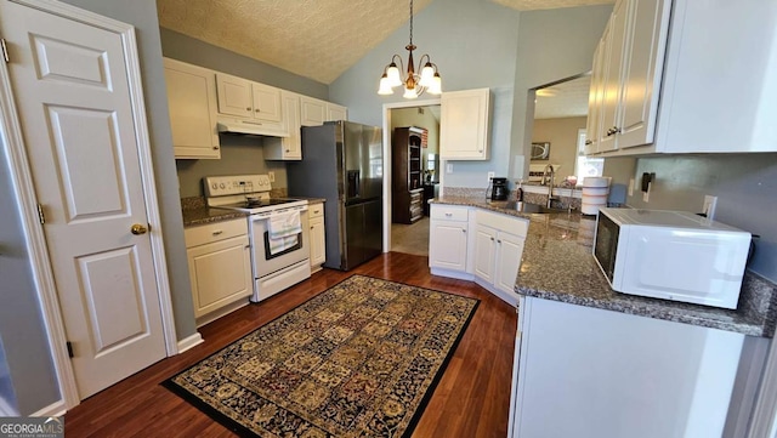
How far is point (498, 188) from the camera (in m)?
3.437
